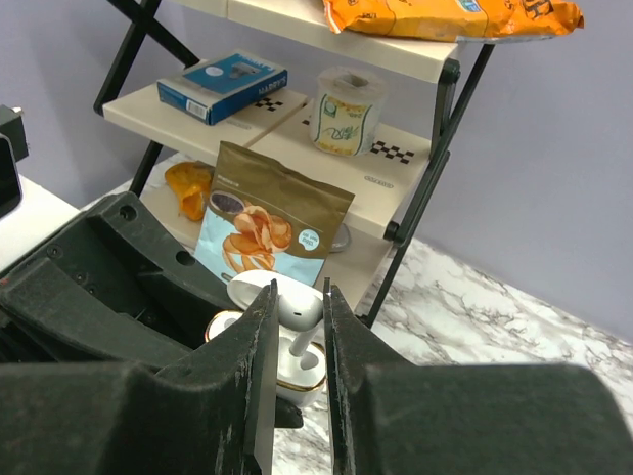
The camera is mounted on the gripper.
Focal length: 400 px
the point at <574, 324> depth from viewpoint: 71.5 centimeters
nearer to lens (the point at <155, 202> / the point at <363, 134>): The point at <363, 134>
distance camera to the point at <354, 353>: 8.4 centimeters
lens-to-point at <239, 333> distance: 9.8 centimeters
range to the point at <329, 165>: 57.3 centimeters
